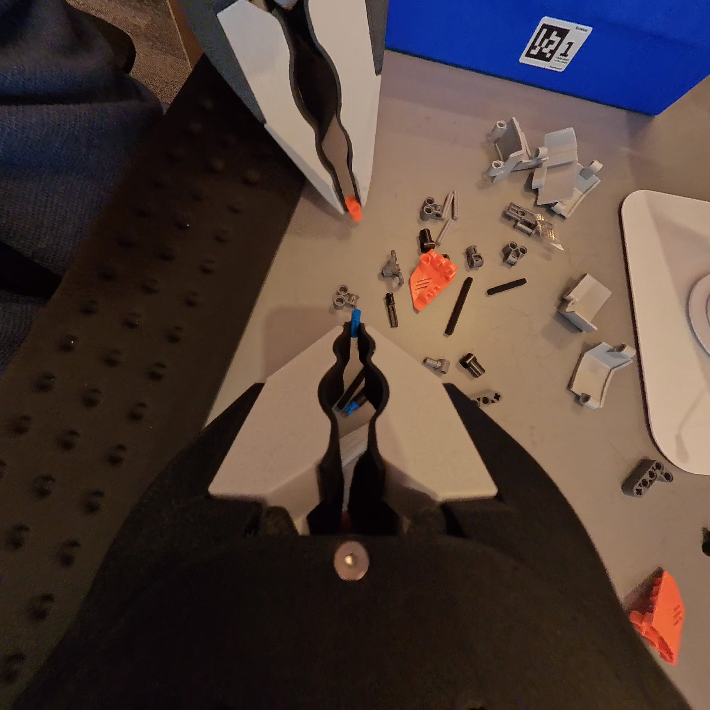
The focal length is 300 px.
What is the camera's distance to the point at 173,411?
0.505 feet

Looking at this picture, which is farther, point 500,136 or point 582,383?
point 500,136

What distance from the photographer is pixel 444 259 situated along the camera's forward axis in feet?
0.666

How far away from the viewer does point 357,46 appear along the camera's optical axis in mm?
139

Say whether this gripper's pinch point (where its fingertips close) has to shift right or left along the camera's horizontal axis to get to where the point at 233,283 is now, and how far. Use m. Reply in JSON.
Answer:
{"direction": "left", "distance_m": 0.072}

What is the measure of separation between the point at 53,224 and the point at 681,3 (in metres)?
0.427

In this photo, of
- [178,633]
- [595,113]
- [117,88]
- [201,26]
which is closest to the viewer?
[178,633]

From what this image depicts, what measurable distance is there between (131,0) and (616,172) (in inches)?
76.79

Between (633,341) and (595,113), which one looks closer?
(633,341)

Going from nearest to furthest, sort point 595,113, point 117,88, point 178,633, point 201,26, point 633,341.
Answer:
point 178,633 → point 201,26 → point 117,88 → point 633,341 → point 595,113

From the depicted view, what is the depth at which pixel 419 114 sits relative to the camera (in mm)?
247

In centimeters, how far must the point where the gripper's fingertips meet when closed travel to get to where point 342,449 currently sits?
7.3

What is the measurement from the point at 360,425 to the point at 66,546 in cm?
14.8

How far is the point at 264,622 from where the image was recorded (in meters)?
0.043

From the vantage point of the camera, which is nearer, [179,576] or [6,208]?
[179,576]

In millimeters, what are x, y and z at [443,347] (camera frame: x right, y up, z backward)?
(60, 5, -203)

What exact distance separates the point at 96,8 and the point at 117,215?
1862 mm

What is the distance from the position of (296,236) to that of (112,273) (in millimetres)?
110

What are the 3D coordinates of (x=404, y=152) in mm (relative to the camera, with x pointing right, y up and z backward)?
(39, 160, -236)

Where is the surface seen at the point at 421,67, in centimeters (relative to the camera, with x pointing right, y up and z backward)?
(5.7, 25.0, -25.9)

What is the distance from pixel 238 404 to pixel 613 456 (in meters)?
0.242

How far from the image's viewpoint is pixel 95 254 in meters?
0.166

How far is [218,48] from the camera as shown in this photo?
0.138 meters

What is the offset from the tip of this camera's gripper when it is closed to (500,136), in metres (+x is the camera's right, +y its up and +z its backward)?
(0.117, 0.161, -0.088)

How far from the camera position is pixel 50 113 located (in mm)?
151

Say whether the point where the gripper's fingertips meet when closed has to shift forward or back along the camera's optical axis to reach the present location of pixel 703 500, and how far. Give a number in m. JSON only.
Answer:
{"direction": "forward", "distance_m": 0.047}

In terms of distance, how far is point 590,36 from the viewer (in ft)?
0.751
